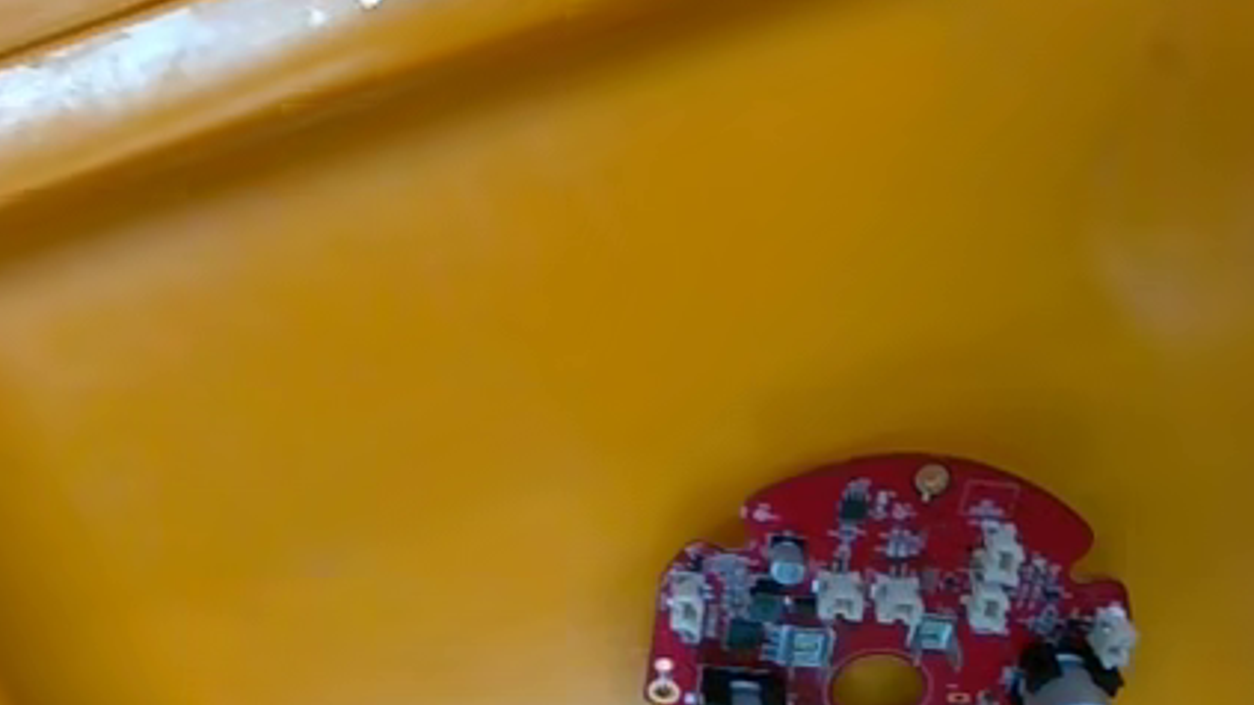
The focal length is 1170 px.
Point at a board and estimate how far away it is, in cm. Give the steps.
Position in the image: (878, 644)
Opposite edges: (663, 581), (1117, 698)
Span in the image = sqrt((1117 - 663)^2 + (698 - 581)^2) = 469 px
Physical span: about 8.8 cm
Depth = focal length * physical span / span in the image = 1170 * 8.8 / 469 = 22.0 cm
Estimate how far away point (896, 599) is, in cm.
21.3
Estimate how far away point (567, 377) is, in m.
0.218
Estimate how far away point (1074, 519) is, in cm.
21.4
